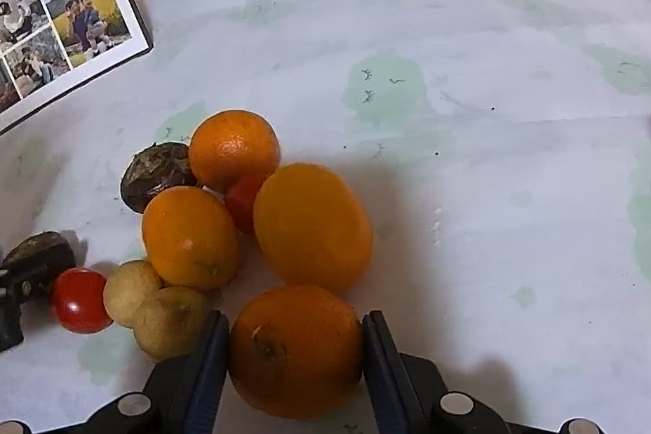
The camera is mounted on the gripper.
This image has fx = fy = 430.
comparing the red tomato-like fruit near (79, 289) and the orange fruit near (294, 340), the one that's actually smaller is the red tomato-like fruit.
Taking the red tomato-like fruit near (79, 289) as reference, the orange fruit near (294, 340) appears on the right side in the photo.
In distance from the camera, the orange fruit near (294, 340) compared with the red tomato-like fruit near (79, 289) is closer.
